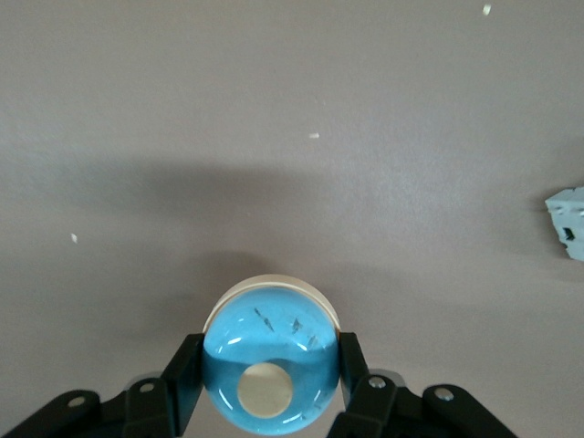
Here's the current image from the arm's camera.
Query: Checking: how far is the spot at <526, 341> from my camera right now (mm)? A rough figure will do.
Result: 229 mm
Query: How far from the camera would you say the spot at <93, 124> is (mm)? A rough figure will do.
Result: 218 mm
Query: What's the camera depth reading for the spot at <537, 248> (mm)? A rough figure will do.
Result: 223 mm
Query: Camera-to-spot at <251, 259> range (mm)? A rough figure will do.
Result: 226 mm
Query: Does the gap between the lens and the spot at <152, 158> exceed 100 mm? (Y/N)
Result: Y
